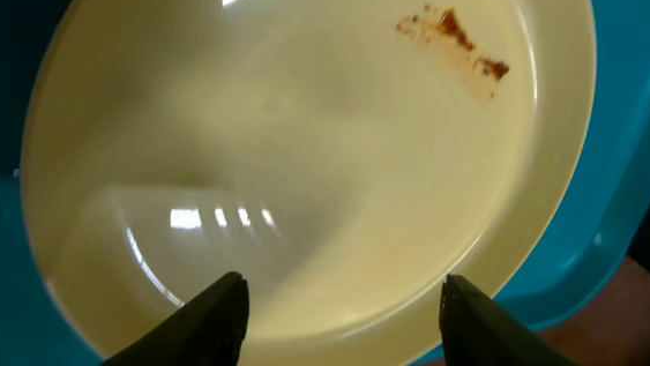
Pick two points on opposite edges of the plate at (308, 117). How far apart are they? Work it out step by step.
Actual size ≈ 20.9 cm
Edges: (23, 157), (577, 157)
Size in pixels = 577 - 23 = 554 px
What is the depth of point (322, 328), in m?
0.15
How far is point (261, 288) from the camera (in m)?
0.13
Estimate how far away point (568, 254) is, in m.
0.23
